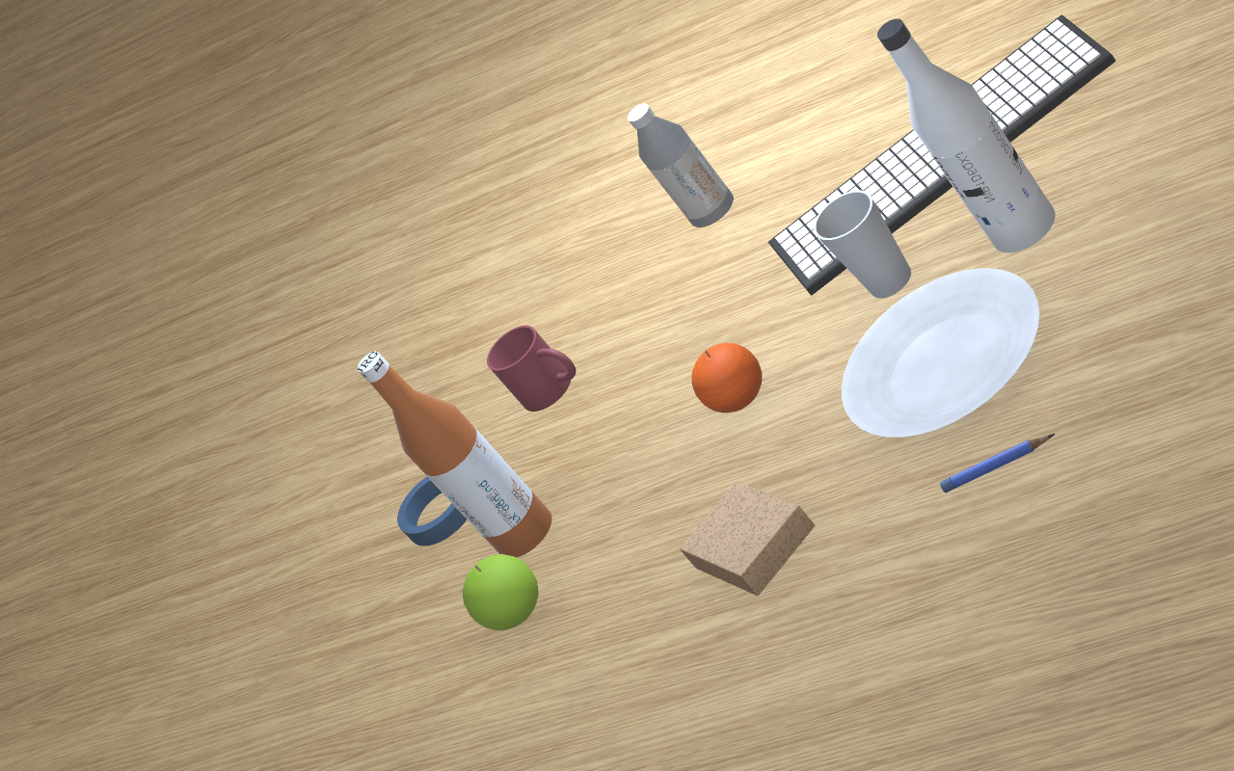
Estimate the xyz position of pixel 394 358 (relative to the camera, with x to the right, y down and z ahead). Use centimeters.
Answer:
(-29.1, -3.5, 340.3)

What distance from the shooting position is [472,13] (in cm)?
396.3

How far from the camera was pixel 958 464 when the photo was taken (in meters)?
2.633

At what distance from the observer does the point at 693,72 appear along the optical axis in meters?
3.464

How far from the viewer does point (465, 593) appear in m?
2.844

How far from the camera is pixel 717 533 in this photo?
2720mm

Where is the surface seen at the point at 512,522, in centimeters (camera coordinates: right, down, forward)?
(-11.7, 15.4, 292.2)

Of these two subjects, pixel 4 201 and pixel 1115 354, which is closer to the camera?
pixel 1115 354

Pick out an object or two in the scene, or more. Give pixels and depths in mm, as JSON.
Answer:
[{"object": "bottle", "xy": [462, 464], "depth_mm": 2867}, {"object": "box", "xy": [747, 537], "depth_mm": 2687}]

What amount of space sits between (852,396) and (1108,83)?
1.597ft

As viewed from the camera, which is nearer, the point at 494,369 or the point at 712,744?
the point at 712,744

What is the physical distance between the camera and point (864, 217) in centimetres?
288.5

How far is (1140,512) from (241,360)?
62.01 inches

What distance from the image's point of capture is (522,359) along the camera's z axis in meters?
3.081

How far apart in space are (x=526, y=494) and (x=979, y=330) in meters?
0.550

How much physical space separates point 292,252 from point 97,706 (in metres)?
0.814

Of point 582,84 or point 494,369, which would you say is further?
point 582,84

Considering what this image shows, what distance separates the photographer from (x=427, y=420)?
284.2cm
